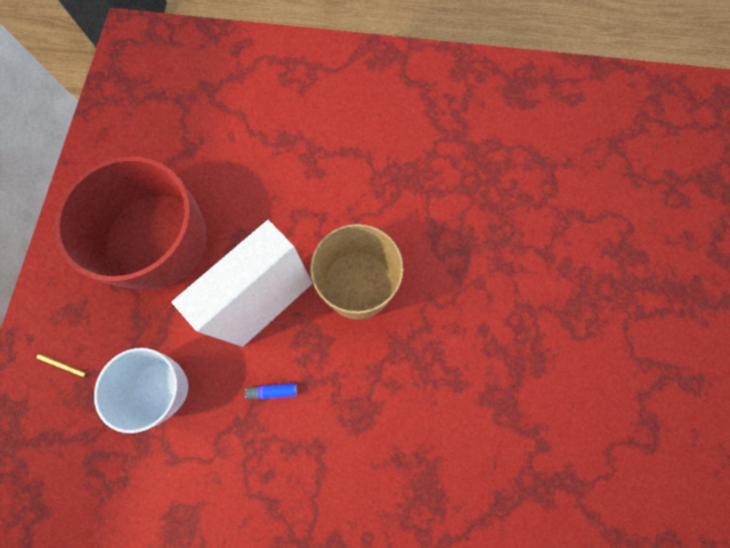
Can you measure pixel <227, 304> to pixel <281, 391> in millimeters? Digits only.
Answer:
118
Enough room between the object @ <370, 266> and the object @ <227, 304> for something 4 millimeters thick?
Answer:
yep
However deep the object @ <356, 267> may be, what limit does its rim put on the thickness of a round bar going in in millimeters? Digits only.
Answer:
72
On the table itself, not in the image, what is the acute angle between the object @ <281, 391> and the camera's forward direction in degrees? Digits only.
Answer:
87
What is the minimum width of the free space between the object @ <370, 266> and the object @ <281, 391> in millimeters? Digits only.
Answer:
73
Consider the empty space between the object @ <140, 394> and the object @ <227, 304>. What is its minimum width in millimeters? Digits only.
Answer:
44
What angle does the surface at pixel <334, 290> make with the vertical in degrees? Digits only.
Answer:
90
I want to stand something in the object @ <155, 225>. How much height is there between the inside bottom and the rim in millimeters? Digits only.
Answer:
58
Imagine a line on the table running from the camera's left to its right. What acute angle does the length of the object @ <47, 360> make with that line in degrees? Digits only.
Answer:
20
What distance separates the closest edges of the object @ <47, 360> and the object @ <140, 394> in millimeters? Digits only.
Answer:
45
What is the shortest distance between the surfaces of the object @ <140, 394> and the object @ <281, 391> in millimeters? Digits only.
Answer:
49
